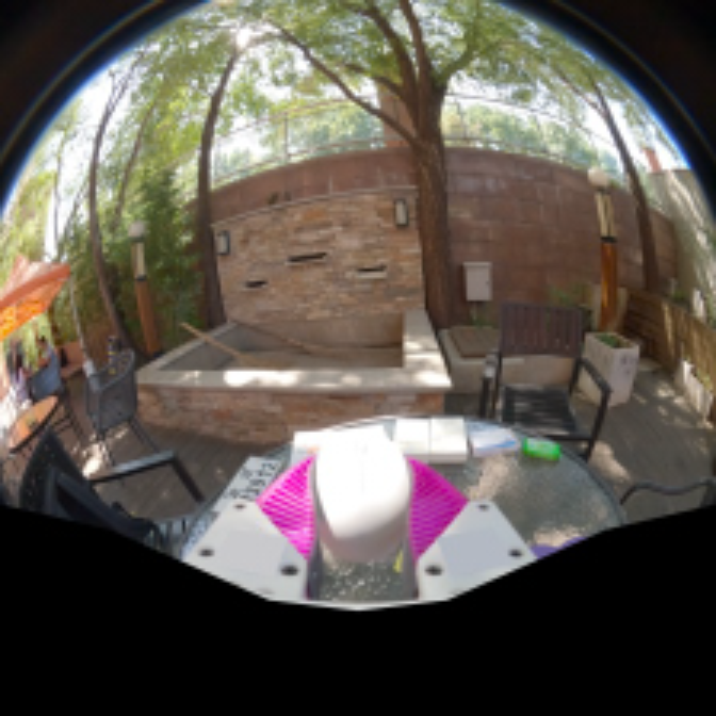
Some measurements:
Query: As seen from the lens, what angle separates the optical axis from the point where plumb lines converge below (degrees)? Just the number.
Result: 68
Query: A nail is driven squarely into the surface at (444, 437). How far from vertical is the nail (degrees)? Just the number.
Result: 0
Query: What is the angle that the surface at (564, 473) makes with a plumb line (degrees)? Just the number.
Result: 90
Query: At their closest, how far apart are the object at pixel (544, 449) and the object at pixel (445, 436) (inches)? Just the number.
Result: 5
